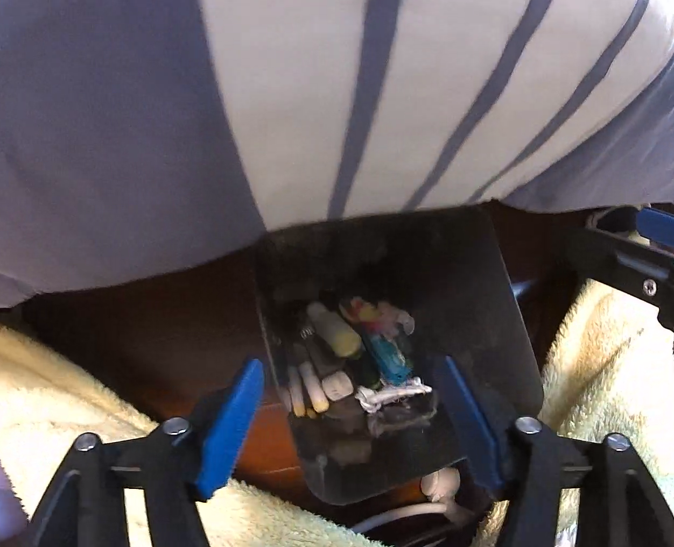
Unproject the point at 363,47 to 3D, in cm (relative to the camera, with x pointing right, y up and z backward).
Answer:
(0.7, 6.8, -8.3)

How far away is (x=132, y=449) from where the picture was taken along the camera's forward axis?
0.211 feet

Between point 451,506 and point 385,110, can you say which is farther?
point 451,506

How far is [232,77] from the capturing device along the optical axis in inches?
3.23

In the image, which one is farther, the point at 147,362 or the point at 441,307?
the point at 147,362

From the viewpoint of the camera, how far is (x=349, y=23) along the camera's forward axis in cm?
7.3

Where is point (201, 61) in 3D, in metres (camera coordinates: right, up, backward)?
(-0.039, 0.059, -0.073)

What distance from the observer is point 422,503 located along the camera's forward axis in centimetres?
33.8

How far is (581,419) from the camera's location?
215 mm

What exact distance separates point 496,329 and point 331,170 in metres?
0.175

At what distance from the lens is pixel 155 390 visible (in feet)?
1.023

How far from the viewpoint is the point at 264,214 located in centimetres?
18.7

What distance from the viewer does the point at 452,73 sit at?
9.9 centimetres

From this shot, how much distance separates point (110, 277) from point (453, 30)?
25.0 cm

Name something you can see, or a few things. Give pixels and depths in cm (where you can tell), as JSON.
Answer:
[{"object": "dark see-through bin", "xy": [467, 306]}, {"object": "pale yellow tube", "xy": [337, 333]}, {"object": "white cable", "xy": [407, 513]}, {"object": "fluffy yellow towel", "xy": [84, 403], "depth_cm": 22.8}, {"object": "crumpled white paper", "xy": [394, 395]}]

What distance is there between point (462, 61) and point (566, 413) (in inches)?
12.13

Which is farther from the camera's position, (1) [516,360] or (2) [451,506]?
(2) [451,506]

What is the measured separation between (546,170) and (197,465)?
254mm
